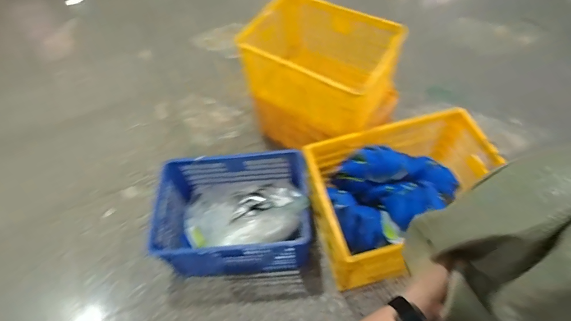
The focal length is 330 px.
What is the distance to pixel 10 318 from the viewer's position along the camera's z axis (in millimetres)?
1458

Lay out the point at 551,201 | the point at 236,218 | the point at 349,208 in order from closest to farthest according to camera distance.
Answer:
1. the point at 551,201
2. the point at 349,208
3. the point at 236,218

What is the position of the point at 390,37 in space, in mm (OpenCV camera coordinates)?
(454, -532, 1414)

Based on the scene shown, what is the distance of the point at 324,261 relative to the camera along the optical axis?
139.4 cm

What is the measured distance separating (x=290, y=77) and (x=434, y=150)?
0.742 metres

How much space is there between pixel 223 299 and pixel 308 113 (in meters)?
0.875

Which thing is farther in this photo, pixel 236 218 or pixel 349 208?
pixel 236 218

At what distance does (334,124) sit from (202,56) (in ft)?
3.262

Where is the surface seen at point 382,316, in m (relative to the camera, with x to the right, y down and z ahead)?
(0.124, 0.200, 0.418)

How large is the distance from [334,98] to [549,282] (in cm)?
103.0

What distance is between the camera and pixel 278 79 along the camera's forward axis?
55.48 inches

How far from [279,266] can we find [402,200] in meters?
0.581

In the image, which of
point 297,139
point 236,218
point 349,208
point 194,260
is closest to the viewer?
point 349,208

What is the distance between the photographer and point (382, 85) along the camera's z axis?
1.456 metres

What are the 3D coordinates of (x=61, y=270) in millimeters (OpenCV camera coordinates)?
(-1098, 540, 1599)

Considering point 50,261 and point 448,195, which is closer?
point 448,195

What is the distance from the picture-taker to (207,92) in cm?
204.4

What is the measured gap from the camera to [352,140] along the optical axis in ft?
4.443

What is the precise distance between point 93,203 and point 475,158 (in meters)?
1.885

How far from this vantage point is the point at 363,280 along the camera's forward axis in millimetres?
1313

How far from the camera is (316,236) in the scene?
56.10 inches

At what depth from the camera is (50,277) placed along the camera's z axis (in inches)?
62.34

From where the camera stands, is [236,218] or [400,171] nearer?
[400,171]
